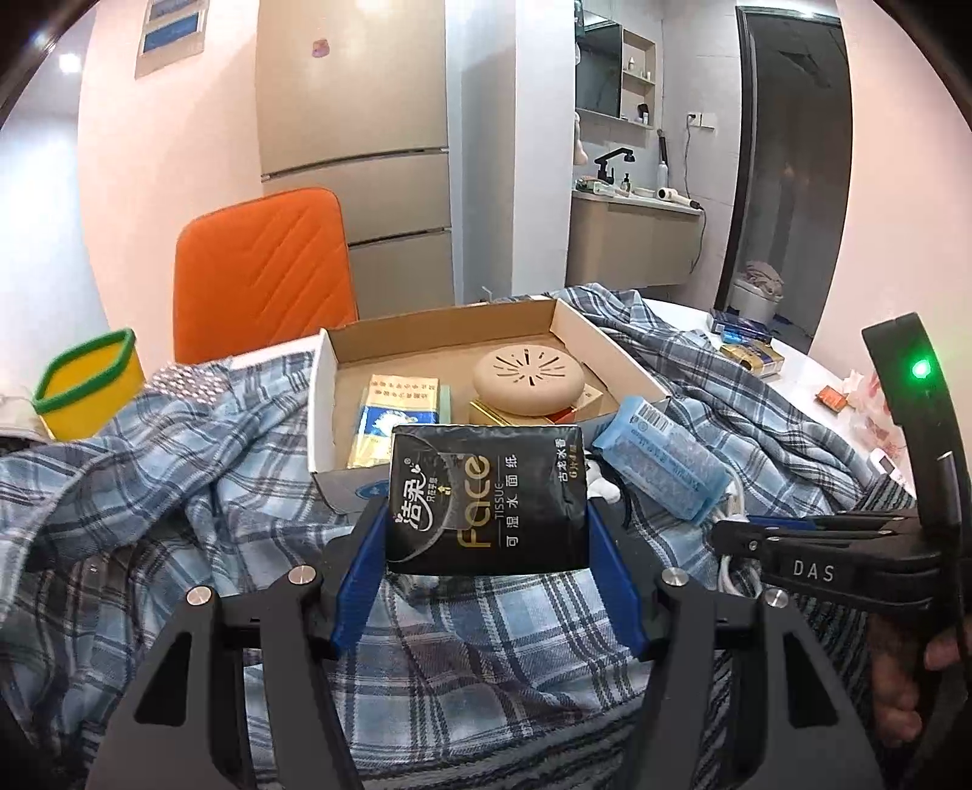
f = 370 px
the round beige disc at (517, 380) to the black tissue pack at (480, 500) dist (m) ... 0.156
the shallow cardboard box at (440, 344) to the plaid shirt at (508, 681) dist (m) ... 0.300
farther of the black tissue pack and the shallow cardboard box at (440, 344) ... shallow cardboard box
closer one (the plaid shirt, the round beige disc) ... plaid shirt
the black tissue pack width estimate (m) ... 0.061
